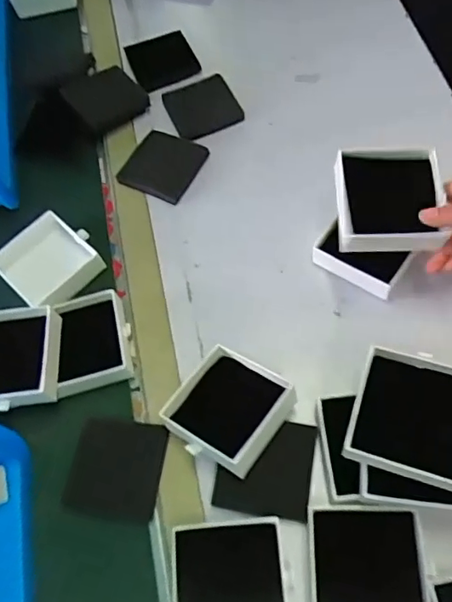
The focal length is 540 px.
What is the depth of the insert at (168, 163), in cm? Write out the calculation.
Edge pixels: (132, 153), (195, 178)
Physical size: about 8.1 cm
Size in pixels = sqrt((195 - 132)^2 + (178 - 153)^2) = 68 px
Distance from the camera = focal length * physical size / size in pixels = 540 * 8.1 / 68 = 64.3 cm
